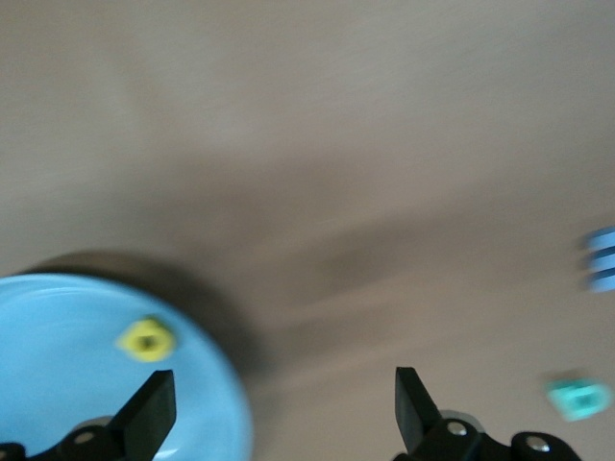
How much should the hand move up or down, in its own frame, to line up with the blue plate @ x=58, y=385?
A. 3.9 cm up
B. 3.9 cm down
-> B
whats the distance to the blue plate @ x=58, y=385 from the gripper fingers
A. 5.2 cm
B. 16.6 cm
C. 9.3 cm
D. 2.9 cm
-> B
